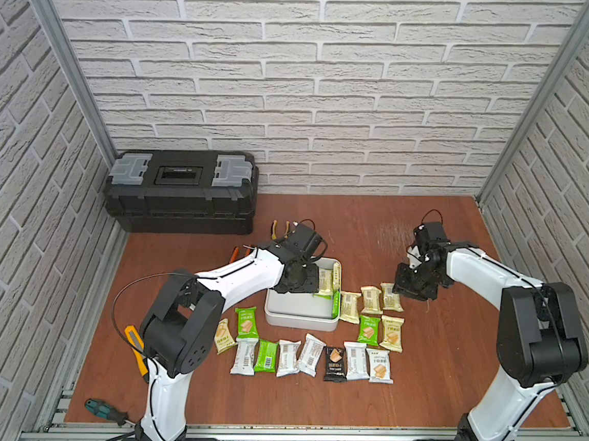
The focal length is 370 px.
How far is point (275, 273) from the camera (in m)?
0.678
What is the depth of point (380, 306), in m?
0.964
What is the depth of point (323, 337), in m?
0.922
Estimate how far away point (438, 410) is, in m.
0.826
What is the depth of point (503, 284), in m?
0.555
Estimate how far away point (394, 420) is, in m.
0.808
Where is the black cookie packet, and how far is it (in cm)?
(335, 356), 87.6 cm
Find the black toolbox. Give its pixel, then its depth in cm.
(192, 192), 99.7 cm
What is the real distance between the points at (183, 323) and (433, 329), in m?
0.677
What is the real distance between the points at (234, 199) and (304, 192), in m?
0.331
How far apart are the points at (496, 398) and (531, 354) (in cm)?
14.1
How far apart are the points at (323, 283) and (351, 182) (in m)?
0.407
